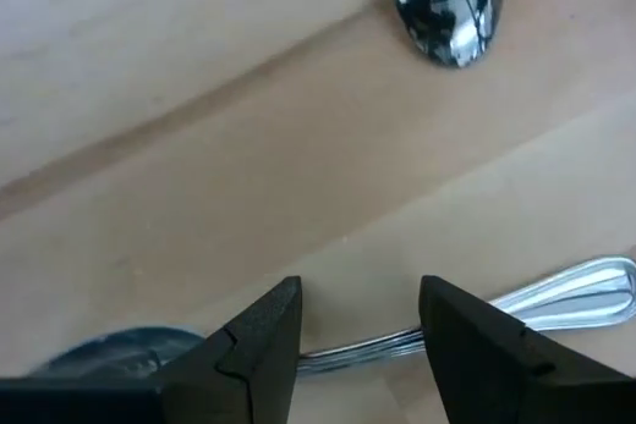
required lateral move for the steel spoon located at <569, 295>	right
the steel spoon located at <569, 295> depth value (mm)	111
